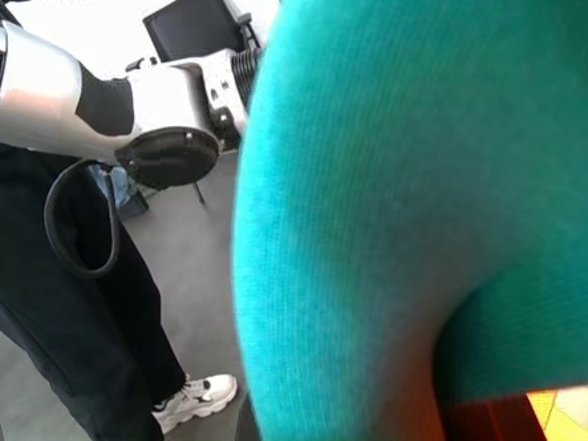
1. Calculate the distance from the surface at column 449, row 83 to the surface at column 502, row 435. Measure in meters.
roughly 0.042 m
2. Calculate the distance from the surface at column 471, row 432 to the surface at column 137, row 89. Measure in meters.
roughly 0.326 m
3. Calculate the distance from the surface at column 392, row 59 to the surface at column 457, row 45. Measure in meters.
roughly 0.006 m
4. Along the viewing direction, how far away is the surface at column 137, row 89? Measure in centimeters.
I'd estimate 34.4 cm.
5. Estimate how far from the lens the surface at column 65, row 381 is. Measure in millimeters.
Maybe 873 mm.
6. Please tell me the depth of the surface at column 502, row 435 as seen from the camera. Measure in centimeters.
I'd say 6.1 cm.
